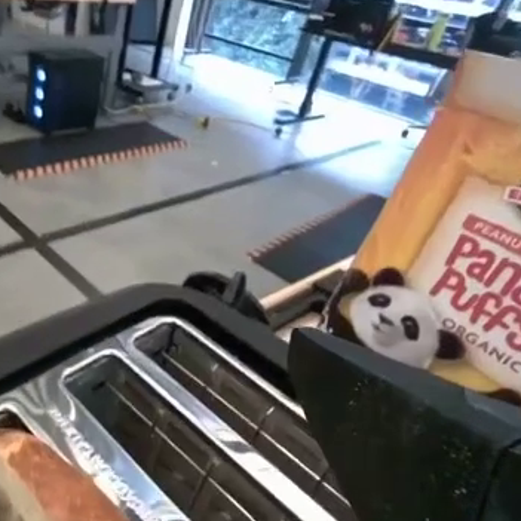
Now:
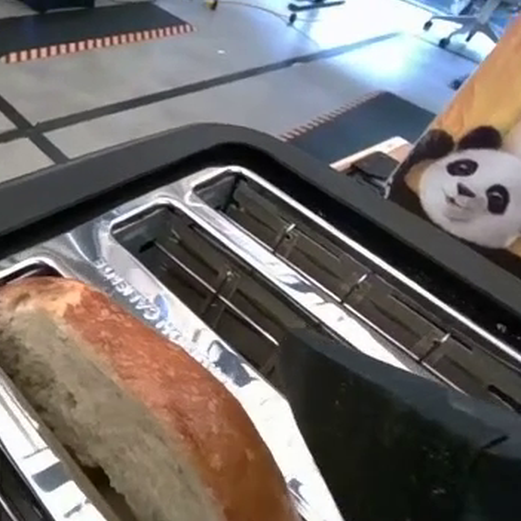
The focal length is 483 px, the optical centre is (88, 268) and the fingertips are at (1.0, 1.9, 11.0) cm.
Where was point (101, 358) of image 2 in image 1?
[31, 492]
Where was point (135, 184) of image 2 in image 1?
[85, 339]
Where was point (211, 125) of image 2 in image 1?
[150, 285]
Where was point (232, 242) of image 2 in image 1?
[161, 387]
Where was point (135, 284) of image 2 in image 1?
[78, 425]
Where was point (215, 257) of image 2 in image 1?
[151, 397]
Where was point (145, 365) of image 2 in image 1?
[61, 497]
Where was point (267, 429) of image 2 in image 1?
out of view
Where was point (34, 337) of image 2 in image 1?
out of view
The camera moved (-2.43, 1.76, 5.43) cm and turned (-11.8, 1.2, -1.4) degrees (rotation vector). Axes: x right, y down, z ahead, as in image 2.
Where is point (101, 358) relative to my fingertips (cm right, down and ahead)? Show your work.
Same point in image 1: (31, 492)
Lens distortion: small
Corrected for the turn = (31, 492) rotated by (11.8, -1.2, 1.4) degrees = (21, 379)
Parallax in x = 21 - 101 = -80 px
Pixels from centre = 21 - 88 = -67 px
Depth = (focal length * move right - pixels from centre * move ahead) / parallax = (483 * (-2.43) - (-67) * 5.43) / (-80) = (-1173.69 - (-363.81)) / (-80) = -809.88 / (-80) = 10.1 cm
Right of the camera = (x - centre x) * depth / focal length = (101 - 88) * 10.1 / 483 = 0.3 cm
Down from the camera = (y - centre y) * depth / focal length = (358 - 268) * 10.1 / 483 = 1.9 cm
Offset = (right, down, depth) - fingertips = (0.3, 1.9, 10.1) - (1.0, 1.9, 11.0) = (-0.7, 0.0, -0.9) cm
If I closed now, would that point be between the fingertips? yes
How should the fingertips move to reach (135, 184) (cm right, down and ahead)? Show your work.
Same point in image 1: (85, 339)
Lens distortion: small
Corrected for the turn = (85, 339) rotated by (11.8, -1.2, 1.4) degrees = (74, 239)
Parallax in x = 74 - 135 = -61 px
Pixels from centre = 74 - 88 = -14 px
Depth = (focal length * move right - pixels from centre * move ahead) / parallax = (483 * (-2.43) - (-14) * 5.43) / (-61) = (-1173.69 - (-76.02)) / (-61) = -1097.67 / (-61) = 18.0 cm
Right of the camera = (x - centre x) * depth / focal length = (135 - 88) * 18.0 / 483 = 1.8 cm
Down from the camera = (y - centre y) * depth / focal length = (184 - 268) * 18.0 / 483 = -3.1 cm
Offset = (right, down, depth) - fingertips = (1.8, -3.1, 18.0) - (1.0, 1.9, 11.0) = (0.8, -5.0, 7.0) cm
If I closed now, would that point be between the fingertips? no
